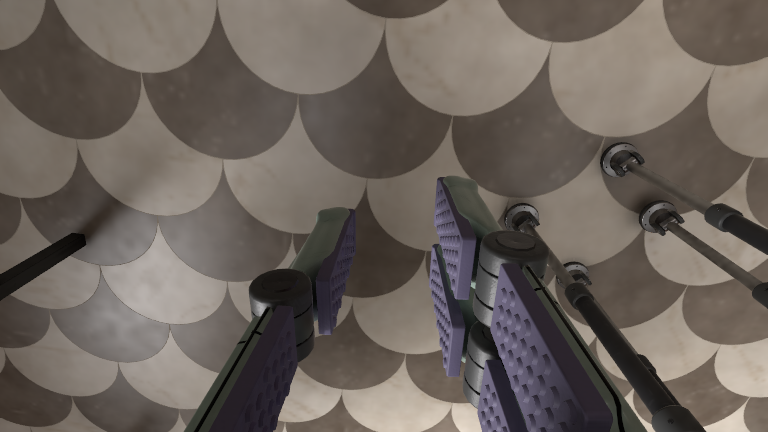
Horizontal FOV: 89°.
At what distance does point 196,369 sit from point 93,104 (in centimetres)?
96.3

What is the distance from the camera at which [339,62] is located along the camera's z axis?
40.34 inches

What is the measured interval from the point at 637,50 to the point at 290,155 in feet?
3.10

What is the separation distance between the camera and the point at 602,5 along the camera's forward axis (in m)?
0.95

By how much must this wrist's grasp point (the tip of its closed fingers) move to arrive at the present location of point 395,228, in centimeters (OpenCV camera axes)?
(3.2, 2.5, 108.0)

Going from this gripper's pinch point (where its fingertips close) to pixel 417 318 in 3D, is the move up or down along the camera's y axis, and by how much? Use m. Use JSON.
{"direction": "down", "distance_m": 0.335}

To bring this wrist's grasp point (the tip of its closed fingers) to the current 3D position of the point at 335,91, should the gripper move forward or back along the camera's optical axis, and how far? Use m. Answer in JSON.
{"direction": "forward", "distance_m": 0.924}

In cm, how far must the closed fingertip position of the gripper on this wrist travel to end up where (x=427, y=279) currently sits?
117.4

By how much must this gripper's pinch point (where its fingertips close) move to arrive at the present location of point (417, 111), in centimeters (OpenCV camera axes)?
(8.7, -29.5, 93.8)

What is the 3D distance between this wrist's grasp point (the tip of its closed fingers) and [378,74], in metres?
0.98

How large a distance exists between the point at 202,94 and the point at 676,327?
5.405 ft

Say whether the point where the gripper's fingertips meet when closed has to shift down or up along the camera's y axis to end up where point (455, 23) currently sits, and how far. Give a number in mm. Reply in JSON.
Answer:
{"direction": "up", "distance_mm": 490}

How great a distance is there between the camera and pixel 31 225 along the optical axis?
1249 millimetres

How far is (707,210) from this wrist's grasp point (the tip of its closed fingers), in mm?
870

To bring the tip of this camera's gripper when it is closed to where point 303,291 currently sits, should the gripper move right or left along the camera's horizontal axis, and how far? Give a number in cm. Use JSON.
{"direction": "left", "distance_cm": 2.2}

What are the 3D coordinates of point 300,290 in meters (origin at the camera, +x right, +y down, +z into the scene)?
(-0.020, 0.018, 0.093)

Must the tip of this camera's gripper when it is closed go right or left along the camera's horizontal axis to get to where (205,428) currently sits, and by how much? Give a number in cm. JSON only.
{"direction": "left", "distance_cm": 3.0}

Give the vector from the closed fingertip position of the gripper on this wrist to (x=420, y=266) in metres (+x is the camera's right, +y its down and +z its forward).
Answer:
(0.113, 0.148, 1.131)

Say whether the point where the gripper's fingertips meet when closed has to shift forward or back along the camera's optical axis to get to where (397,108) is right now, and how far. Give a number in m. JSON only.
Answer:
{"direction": "forward", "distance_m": 0.936}

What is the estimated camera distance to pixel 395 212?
118.9 cm
